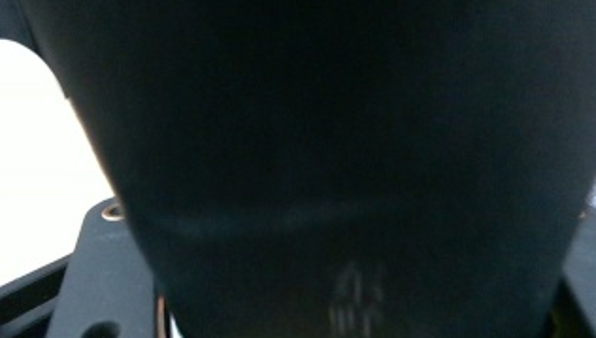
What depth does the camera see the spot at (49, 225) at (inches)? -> 15.0 in.
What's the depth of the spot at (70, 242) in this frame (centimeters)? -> 36.2 cm.
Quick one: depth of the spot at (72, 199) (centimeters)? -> 40.9 cm.
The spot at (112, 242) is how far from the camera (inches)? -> 2.7 in.
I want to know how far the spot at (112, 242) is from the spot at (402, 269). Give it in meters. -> 0.048 m.
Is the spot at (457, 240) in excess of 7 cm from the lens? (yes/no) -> No.
